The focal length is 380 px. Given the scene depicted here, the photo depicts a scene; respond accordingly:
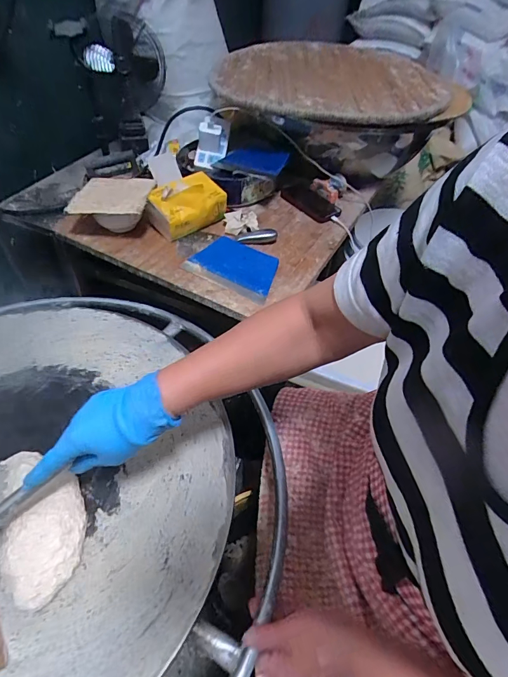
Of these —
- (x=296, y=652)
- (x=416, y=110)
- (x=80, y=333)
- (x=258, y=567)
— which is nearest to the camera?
(x=296, y=652)

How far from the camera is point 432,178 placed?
5.212 ft

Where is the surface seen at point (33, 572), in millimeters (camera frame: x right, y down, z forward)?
(-225, 238, 385)

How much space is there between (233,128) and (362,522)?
99.8 cm

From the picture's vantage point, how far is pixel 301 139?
970mm

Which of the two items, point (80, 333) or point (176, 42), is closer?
point (80, 333)

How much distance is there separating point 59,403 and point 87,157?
889 millimetres

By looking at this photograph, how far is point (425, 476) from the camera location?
28.0 centimetres

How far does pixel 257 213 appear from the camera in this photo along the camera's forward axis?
0.899m

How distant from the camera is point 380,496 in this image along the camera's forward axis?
1.336 ft

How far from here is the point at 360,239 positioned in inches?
43.04

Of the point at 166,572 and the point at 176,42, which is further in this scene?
the point at 176,42

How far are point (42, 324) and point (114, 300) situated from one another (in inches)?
5.46

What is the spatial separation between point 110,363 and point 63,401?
0.281ft

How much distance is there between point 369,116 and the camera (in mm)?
812

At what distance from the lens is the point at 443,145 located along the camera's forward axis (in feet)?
5.076

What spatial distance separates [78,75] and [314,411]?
1068mm

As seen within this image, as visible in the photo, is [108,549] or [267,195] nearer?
[108,549]

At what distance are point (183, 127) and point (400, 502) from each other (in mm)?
1110

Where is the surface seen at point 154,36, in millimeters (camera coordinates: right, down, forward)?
(-267, -812, 1017)

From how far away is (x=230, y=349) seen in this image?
0.407 meters

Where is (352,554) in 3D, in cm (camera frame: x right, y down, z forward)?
(12.7, 27.8, 48.5)

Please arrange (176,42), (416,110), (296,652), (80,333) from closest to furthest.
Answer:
(296,652)
(80,333)
(416,110)
(176,42)
